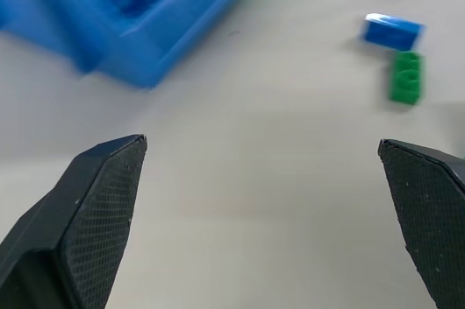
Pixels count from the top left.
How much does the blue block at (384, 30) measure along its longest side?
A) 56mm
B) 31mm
B

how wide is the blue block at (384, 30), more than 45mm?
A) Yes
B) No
B

